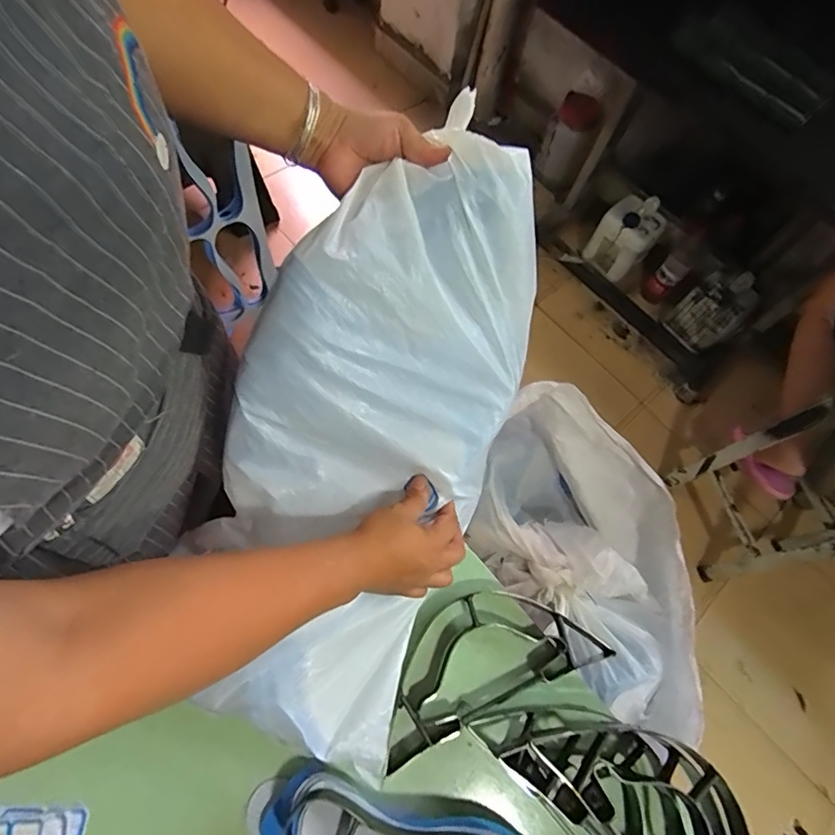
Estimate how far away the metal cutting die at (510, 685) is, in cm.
56.5
